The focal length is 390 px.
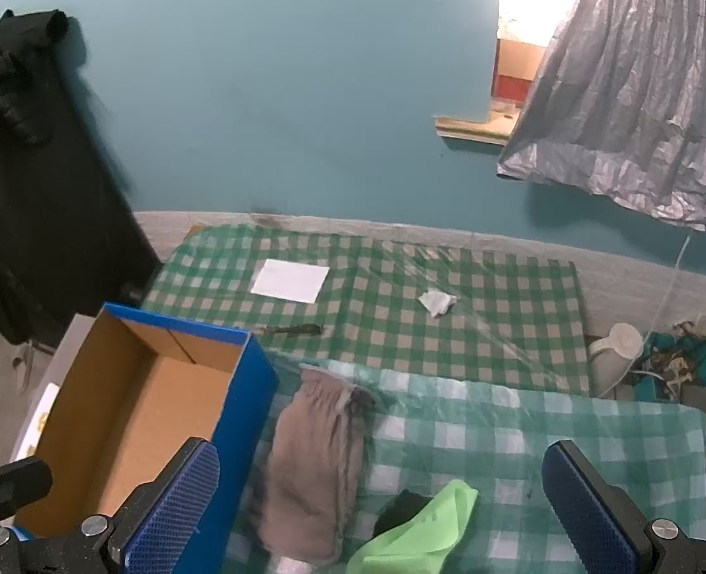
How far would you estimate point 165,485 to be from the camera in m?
0.080

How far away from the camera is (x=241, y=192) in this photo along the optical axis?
1.081 m

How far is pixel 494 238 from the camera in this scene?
3.220ft

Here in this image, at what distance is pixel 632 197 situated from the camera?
66.6 cm

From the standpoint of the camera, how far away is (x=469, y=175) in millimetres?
863

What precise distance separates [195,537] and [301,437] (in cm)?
14.7

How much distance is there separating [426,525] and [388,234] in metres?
0.831

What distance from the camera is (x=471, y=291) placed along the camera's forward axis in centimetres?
94.6

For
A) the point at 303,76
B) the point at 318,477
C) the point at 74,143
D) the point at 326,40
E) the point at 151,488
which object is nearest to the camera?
the point at 151,488

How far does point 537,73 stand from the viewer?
1.840 ft

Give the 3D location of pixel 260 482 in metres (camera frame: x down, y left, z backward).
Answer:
(0.193, 0.096, -0.353)

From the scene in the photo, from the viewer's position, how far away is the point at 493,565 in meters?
0.305

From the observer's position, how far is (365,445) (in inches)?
15.98

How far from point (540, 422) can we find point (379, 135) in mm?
686

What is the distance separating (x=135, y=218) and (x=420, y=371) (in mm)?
1119

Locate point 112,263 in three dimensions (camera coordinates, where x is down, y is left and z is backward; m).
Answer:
(-0.105, 0.830, -1.183)

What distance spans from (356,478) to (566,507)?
1.040 ft

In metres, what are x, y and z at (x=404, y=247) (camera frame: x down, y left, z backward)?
(-0.107, -0.134, -1.034)

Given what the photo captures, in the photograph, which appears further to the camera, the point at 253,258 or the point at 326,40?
the point at 253,258

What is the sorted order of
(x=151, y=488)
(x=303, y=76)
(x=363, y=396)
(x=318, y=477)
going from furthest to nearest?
1. (x=303, y=76)
2. (x=363, y=396)
3. (x=318, y=477)
4. (x=151, y=488)

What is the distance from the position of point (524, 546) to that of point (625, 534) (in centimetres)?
35.5

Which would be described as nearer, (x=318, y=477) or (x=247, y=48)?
(x=318, y=477)

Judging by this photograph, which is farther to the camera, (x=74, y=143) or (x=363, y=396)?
(x=74, y=143)
